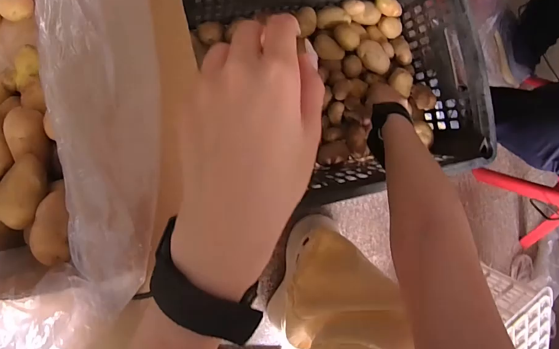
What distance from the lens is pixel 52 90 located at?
0.231 m

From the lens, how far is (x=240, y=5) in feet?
1.934

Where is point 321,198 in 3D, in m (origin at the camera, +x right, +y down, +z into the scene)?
(0.056, 0.031, 0.502)

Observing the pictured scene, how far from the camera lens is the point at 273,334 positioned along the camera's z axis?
0.771m

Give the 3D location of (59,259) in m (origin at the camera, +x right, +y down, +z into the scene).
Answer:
(-0.189, 0.078, 0.285)

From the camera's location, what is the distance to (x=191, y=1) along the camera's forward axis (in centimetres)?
53.4

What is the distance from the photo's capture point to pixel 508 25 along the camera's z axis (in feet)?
2.578

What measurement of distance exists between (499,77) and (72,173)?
39.18 inches

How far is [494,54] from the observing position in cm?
85.7

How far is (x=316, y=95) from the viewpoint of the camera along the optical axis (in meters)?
0.212

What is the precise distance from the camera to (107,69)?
0.242 m

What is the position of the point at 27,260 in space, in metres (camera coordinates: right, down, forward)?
(-0.225, 0.083, 0.284)

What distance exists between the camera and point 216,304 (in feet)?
0.575

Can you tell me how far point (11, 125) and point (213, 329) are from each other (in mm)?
298
